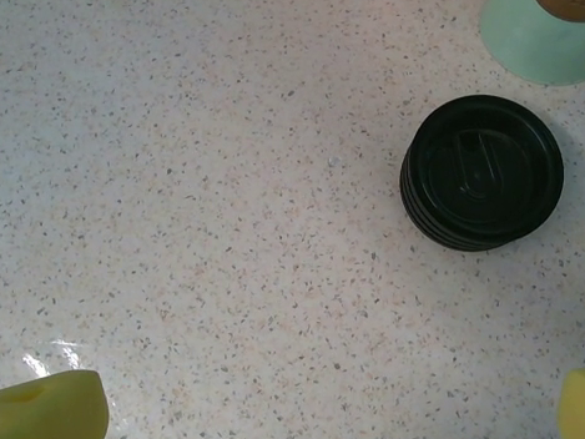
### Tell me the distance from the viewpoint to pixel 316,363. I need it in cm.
It's about 30.6 cm away.

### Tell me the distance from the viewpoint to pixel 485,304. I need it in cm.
It's about 30.7 cm away.

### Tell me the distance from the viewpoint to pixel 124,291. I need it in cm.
It's about 32.9 cm away.

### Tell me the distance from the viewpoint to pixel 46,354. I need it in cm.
It's about 32.1 cm away.

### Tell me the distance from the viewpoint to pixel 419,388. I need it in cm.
It's about 29.6 cm away.

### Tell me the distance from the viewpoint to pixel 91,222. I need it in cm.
It's about 34.5 cm away.

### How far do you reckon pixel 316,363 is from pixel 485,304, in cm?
11.5 cm

